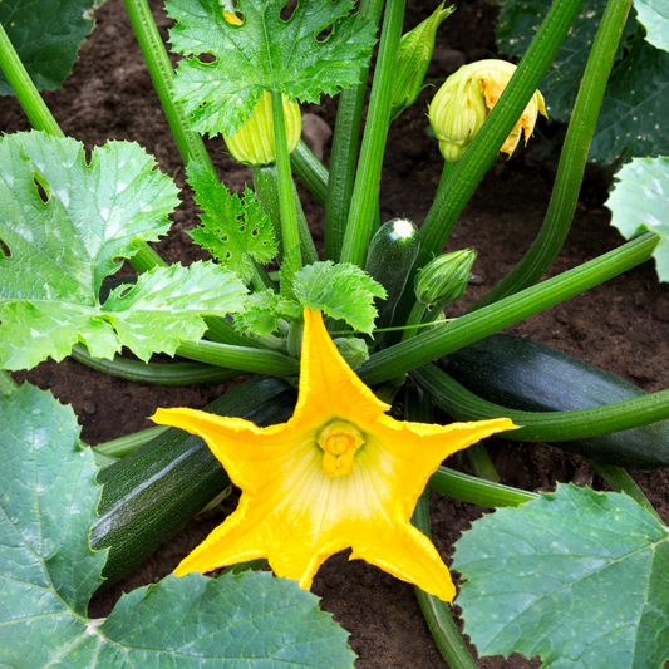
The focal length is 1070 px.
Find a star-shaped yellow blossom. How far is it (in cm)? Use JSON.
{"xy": [326, 477], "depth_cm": 50.6}
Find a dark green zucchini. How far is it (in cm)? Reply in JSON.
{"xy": [173, 477], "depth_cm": 56.5}
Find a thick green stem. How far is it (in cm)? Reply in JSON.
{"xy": [505, 313], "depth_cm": 51.6}
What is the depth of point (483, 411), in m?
0.58
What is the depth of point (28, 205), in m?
0.49
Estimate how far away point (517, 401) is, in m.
0.61
